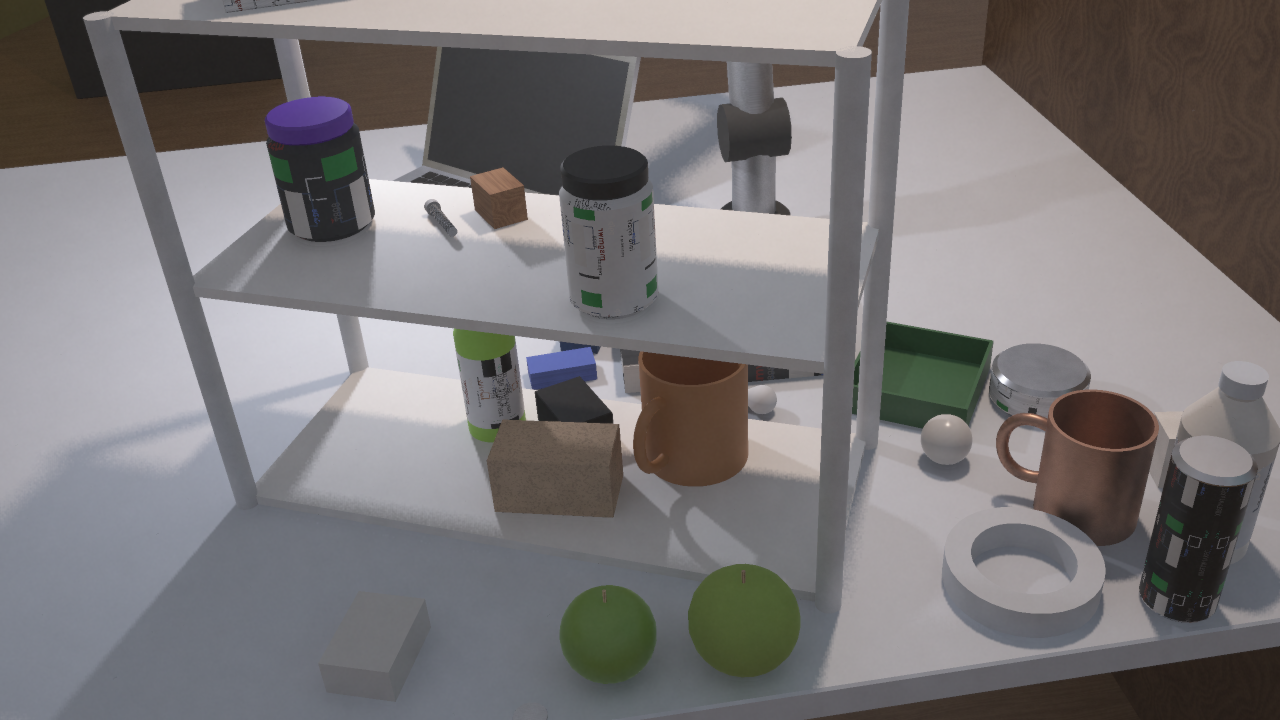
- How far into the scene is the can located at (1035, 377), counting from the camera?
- approximately 1.053m
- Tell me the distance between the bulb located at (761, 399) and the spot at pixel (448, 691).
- approximately 0.393m
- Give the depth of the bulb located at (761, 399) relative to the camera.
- approximately 1.071m
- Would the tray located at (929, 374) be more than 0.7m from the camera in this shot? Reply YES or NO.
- YES
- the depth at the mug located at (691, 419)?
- approximately 0.955m
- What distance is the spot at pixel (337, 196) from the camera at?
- approximately 0.928m
